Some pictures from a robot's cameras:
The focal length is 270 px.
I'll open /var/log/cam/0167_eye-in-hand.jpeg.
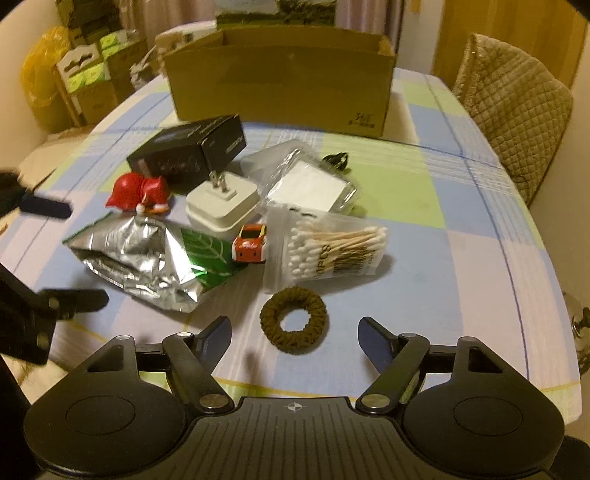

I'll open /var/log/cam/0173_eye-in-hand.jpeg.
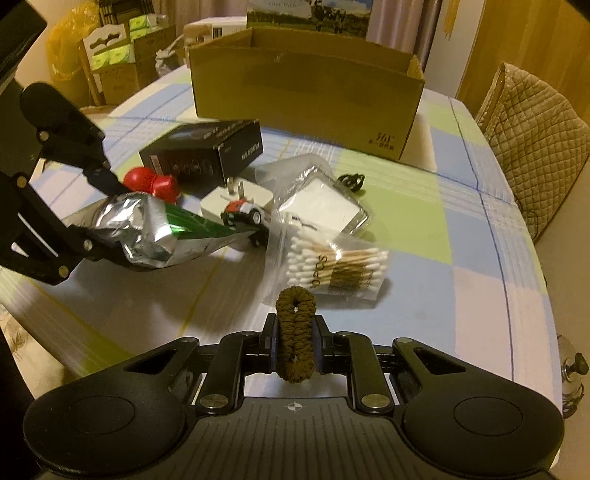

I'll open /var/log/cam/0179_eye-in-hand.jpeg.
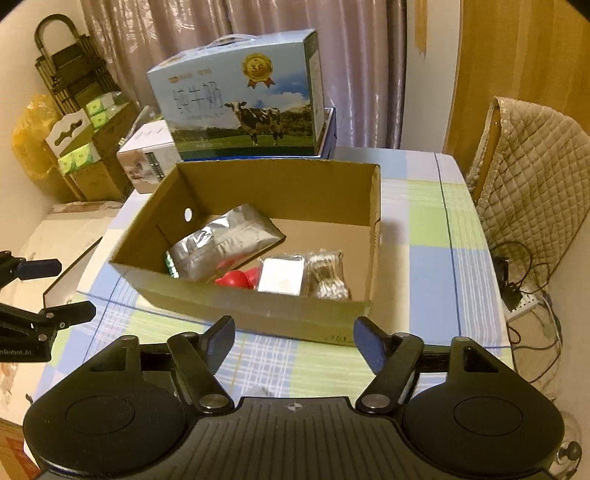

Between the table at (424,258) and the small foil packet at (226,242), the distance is 11.8 inches.
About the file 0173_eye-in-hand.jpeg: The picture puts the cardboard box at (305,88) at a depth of 12.1 inches.
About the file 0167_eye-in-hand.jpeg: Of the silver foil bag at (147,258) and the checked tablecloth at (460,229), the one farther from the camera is the checked tablecloth.
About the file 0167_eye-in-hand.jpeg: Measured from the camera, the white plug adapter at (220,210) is 7.9 inches away.
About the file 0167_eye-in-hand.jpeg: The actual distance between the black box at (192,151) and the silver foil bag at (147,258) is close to 4.4 inches.
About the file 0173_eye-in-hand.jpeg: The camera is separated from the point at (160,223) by 5.1 inches.
